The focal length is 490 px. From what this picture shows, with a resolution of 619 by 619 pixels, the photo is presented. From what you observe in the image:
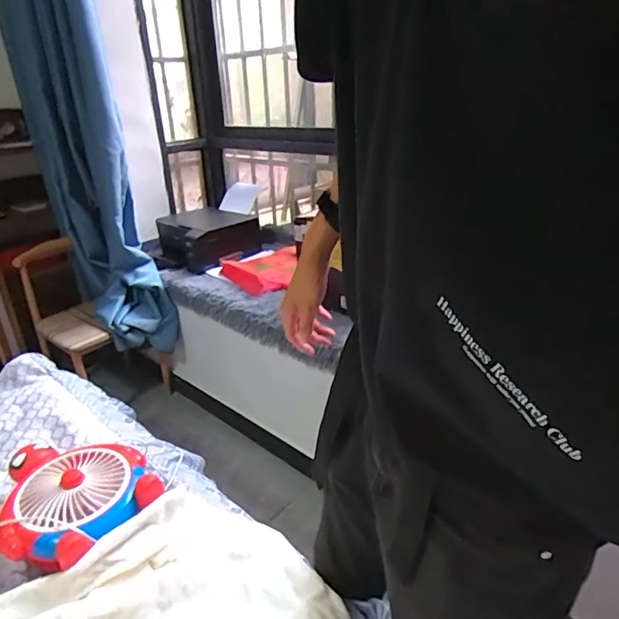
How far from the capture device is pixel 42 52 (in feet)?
5.01

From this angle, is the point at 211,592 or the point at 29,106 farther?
the point at 29,106

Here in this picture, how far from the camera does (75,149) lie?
168.9 centimetres

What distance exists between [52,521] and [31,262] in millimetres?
1406

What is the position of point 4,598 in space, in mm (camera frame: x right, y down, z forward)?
(-456, 432, 710)

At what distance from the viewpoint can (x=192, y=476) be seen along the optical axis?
104.1cm

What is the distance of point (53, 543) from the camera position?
2.403ft

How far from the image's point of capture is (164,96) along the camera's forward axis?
2059mm

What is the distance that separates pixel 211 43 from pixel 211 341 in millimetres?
1253

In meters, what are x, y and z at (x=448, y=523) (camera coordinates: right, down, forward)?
(0.125, 0.193, 0.444)

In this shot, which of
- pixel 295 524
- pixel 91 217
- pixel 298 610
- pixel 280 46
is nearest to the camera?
pixel 298 610

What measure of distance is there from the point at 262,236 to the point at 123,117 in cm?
70.3

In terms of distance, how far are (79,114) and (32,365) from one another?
85.6 centimetres

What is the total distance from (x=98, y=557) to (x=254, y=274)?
1.20 metres

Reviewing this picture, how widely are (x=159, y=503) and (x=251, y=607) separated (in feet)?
0.72

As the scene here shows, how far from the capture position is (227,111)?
2.19 meters

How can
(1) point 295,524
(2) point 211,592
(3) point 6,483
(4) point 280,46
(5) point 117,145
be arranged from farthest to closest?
(4) point 280,46 → (5) point 117,145 → (1) point 295,524 → (3) point 6,483 → (2) point 211,592

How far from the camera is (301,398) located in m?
1.98

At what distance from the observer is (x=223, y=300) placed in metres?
1.67

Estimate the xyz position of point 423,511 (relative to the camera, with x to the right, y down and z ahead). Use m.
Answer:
(0.103, 0.184, 0.447)

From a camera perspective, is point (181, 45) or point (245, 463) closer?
point (245, 463)

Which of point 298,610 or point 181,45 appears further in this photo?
point 181,45

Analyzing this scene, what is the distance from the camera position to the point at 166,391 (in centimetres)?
213.2
